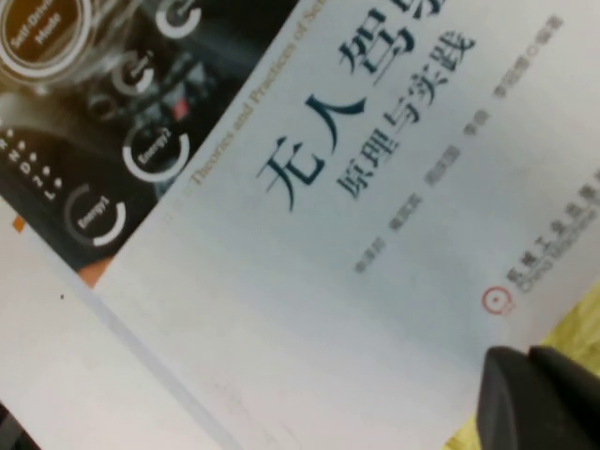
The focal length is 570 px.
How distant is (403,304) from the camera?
0.486ft

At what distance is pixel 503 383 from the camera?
103 millimetres

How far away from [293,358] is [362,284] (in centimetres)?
2.8

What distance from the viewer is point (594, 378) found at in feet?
0.333

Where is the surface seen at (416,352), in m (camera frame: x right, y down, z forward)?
(0.031, 0.030, 0.147)

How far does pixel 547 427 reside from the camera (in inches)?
3.37

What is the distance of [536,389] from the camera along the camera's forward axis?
96 mm

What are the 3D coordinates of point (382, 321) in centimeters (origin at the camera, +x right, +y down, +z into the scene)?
(2.2, 2.2, 14.9)

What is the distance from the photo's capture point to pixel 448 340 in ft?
0.477

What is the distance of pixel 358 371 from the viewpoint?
15.1 centimetres

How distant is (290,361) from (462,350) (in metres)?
0.045

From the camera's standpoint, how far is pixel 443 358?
146 millimetres

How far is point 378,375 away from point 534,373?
0.053 meters

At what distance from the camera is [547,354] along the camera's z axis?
110mm

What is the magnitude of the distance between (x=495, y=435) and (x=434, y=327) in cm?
4.1

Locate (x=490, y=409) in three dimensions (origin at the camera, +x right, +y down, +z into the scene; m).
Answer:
(0.037, 0.033, 0.111)
